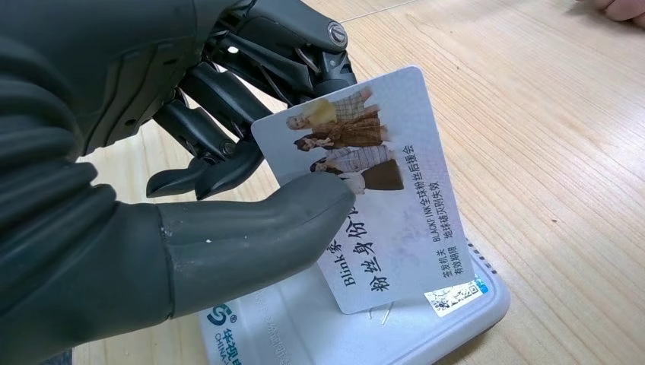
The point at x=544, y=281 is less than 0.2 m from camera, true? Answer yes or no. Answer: Yes.
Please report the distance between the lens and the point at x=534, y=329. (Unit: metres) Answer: 0.140 m or so.
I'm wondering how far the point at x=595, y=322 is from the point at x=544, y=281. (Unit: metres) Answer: About 0.023 m.
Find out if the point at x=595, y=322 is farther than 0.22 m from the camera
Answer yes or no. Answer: No.
